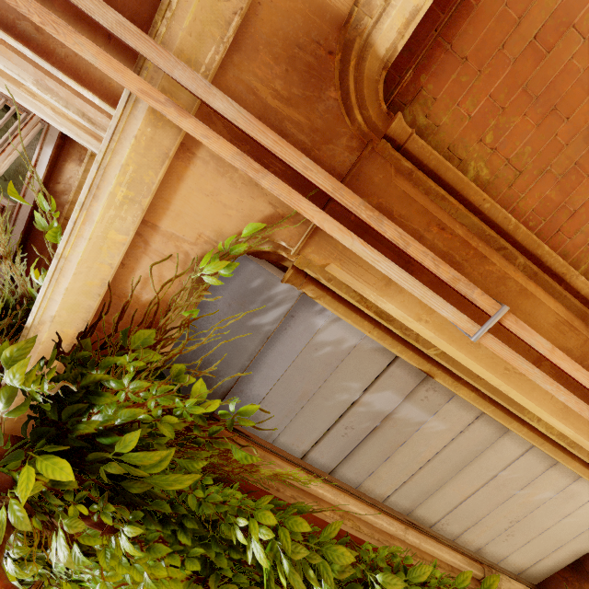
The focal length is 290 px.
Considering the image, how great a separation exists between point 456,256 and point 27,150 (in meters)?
2.62

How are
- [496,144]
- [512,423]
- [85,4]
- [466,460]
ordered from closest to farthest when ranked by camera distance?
[85,4] → [496,144] → [512,423] → [466,460]

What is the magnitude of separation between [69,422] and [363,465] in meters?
2.07

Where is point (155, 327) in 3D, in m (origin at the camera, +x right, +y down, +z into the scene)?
(-0.79, 0.19, 1.68)

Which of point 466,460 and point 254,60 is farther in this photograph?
point 466,460

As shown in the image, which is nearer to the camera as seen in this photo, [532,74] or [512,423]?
[532,74]

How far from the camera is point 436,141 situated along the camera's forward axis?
1.76 metres

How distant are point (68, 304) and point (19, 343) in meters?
0.31

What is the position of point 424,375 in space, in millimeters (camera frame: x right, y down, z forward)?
(912, 570, 2062)

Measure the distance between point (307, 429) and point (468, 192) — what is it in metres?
1.89

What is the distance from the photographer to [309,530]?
197cm

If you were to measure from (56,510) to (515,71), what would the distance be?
12.3ft

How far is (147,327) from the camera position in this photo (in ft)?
5.47

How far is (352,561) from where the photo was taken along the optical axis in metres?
2.17

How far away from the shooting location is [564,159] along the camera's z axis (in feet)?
5.84

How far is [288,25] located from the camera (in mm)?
1216

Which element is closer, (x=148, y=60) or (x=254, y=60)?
(x=148, y=60)

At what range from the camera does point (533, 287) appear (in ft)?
5.28

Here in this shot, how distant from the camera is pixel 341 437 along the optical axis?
7.39 ft

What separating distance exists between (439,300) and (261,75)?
127 cm

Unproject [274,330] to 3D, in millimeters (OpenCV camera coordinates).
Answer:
(-125, 229, 1856)

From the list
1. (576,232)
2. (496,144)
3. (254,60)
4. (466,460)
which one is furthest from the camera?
(466,460)

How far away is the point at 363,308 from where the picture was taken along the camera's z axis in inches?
68.8
